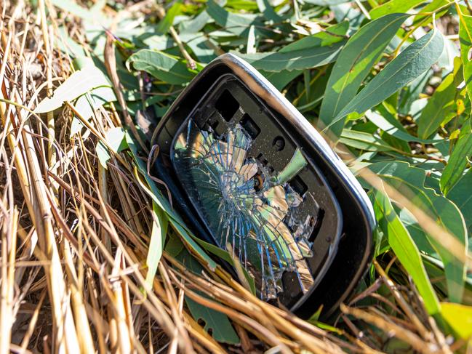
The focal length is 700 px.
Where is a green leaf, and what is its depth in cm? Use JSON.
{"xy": [433, 209], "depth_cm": 55.0}
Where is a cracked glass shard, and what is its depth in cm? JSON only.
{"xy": [246, 205], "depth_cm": 58.5}
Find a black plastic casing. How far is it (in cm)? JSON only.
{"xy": [320, 156], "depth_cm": 52.0}
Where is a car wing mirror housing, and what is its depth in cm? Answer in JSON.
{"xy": [265, 189], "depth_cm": 56.4}
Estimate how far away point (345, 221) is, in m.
0.523
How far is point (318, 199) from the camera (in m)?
0.526
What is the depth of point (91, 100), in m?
0.674
